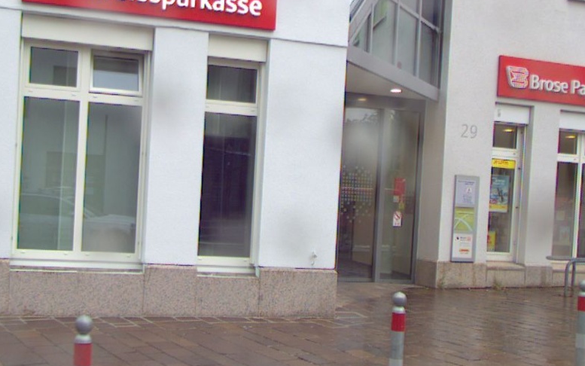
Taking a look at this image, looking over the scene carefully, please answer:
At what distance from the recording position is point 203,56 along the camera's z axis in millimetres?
8967

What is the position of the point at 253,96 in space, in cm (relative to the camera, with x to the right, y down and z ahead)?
(-49, -100, 897)

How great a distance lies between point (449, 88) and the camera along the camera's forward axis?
504 inches

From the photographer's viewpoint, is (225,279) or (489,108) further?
(489,108)

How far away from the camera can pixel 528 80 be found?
1346 centimetres

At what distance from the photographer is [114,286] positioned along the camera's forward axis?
8071 millimetres

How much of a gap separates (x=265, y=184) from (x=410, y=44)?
14.3ft

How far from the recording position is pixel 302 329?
8.93m

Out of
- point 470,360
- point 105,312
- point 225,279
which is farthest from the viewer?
point 470,360

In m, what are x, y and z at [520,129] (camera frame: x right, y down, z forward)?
(3.90, -0.87, 13.66)

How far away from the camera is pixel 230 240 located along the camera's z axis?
29.8ft

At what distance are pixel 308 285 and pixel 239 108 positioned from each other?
2.23 meters

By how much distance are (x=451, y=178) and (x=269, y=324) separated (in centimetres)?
525

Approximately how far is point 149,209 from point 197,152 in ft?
2.77

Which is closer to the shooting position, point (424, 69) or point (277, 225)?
point (277, 225)

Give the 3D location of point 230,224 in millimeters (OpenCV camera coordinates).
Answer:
(-749, 476, 8913)

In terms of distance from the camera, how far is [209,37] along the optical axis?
8.62m

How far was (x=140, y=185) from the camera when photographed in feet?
27.3

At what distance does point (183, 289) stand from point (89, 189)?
5.13ft

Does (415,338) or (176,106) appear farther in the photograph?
(415,338)

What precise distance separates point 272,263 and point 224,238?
2.30 ft

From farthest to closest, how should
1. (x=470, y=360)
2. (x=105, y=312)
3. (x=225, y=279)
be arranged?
(x=470, y=360), (x=225, y=279), (x=105, y=312)

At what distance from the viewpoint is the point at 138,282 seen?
8176 mm
